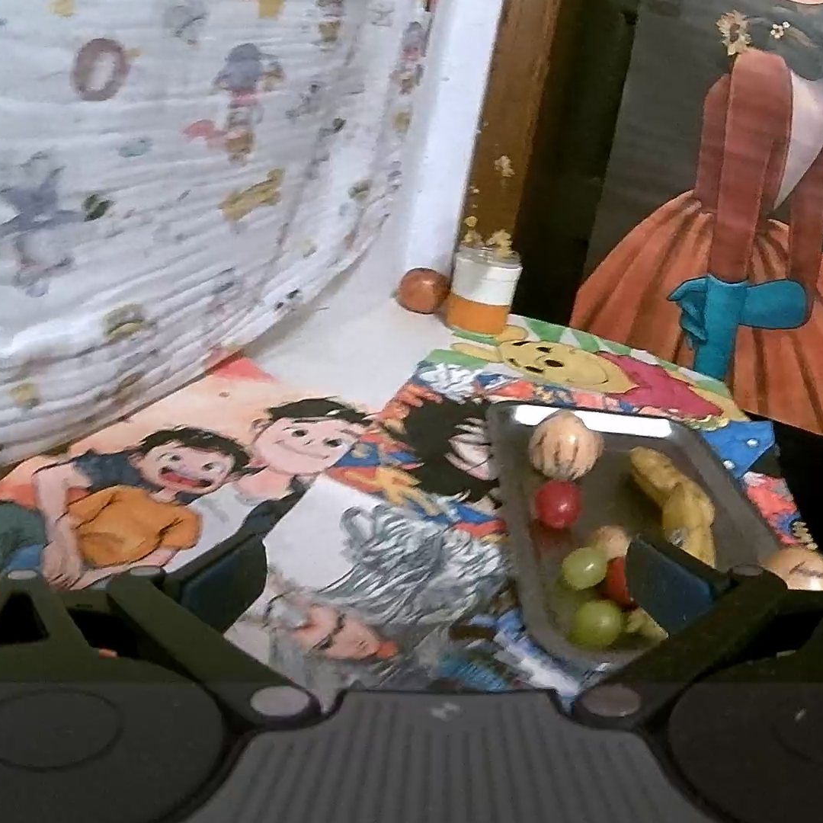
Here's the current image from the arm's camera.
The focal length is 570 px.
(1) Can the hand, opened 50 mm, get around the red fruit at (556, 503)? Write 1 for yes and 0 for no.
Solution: 1
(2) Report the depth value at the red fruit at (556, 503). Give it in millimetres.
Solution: ~344 mm
